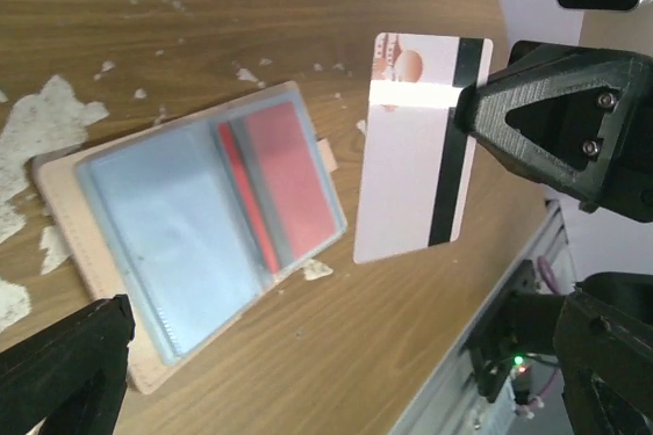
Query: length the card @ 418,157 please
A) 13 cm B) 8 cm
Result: B)
